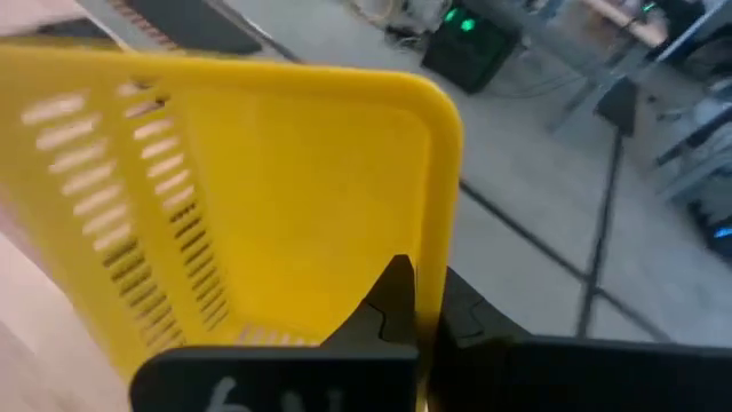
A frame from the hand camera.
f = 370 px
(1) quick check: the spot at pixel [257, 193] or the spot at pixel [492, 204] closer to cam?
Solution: The spot at pixel [257, 193]
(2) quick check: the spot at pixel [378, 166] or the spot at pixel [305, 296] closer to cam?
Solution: The spot at pixel [378, 166]
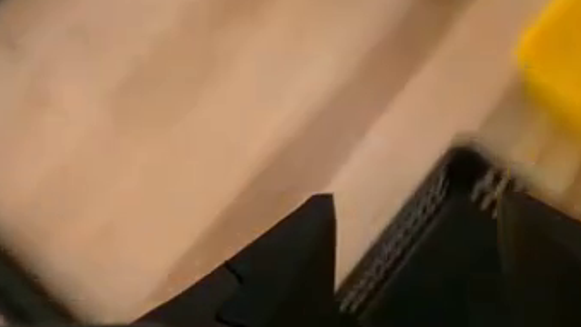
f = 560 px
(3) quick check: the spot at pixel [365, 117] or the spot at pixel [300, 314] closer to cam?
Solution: The spot at pixel [300, 314]
